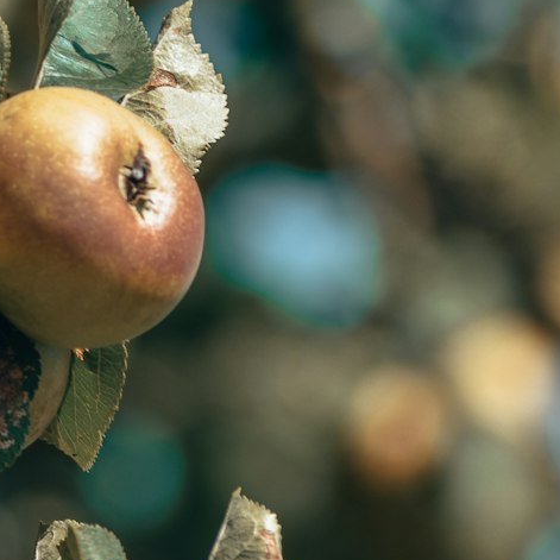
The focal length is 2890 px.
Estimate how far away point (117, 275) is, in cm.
75.9
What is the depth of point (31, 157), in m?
0.76
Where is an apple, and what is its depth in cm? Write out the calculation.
Location: (77, 218)
Endpoints: (10, 96), (144, 331)
Span in pixels = √((144 − 10)² + (331 − 96)²) = 271 px
Physical span ≈ 7.1 cm
Depth = focal length × physical span / span in pixels = 2890 × 7.1 / 271 = 75.7 cm
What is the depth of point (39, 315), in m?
0.77
